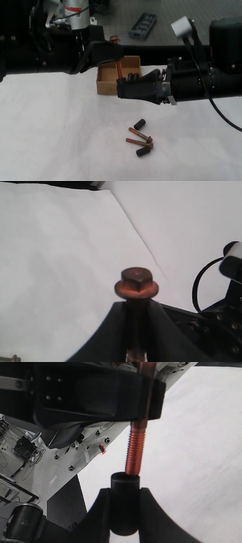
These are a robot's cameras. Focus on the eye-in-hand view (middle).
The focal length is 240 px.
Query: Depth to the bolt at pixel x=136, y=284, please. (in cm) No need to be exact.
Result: 10 centimetres
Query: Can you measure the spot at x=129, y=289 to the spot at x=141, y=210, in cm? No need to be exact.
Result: 69 centimetres
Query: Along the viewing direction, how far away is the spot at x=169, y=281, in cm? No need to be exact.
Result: 77 centimetres
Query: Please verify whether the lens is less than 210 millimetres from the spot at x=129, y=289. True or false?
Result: true
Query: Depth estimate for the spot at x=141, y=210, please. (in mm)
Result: 759 millimetres
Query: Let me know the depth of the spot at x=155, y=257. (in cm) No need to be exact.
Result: 78 centimetres
